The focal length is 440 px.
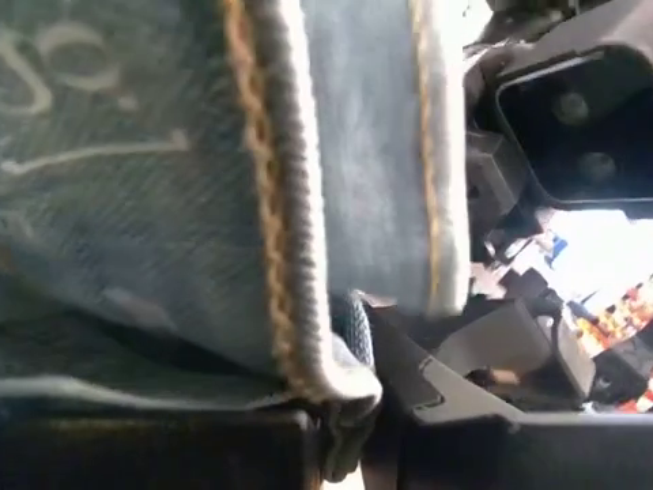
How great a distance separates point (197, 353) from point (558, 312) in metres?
0.14

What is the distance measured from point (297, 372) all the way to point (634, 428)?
3.9cm

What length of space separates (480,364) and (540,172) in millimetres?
65

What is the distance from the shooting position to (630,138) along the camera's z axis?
12.0 centimetres

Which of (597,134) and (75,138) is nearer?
(75,138)

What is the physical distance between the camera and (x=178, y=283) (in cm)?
6.1

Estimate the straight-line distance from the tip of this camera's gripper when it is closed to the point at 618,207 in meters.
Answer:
0.09

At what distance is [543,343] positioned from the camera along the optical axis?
0.15 metres

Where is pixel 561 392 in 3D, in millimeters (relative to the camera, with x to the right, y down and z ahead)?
(83, 52, 162)

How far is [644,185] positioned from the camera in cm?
12.4

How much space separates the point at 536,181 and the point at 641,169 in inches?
1.05

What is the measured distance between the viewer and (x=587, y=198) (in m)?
0.14

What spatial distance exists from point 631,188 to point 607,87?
3.0cm

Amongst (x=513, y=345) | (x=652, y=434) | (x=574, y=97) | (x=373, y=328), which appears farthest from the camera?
(x=513, y=345)

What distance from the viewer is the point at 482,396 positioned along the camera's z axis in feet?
0.21

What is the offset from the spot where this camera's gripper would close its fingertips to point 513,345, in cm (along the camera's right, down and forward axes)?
(6.0, 1.3, 4.1)

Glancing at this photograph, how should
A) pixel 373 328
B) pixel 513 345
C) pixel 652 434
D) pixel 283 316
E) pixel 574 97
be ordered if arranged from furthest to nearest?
pixel 513 345 → pixel 574 97 → pixel 373 328 → pixel 283 316 → pixel 652 434

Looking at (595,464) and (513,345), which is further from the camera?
(513,345)

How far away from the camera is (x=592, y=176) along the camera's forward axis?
0.13 m

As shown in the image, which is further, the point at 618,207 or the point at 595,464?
the point at 618,207

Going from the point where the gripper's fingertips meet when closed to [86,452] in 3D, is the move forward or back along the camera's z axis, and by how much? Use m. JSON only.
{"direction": "back", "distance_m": 0.077}

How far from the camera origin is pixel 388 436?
66 mm

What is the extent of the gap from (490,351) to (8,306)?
137 millimetres

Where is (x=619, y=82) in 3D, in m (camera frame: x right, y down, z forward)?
(0.070, -0.039, 0.112)

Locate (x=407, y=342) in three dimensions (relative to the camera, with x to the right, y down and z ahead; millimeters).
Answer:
(15, 18, 82)

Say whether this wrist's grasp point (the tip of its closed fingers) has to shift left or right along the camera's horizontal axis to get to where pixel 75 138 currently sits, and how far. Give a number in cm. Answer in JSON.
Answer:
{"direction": "left", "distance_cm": 3.3}

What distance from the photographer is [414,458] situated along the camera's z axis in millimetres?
57
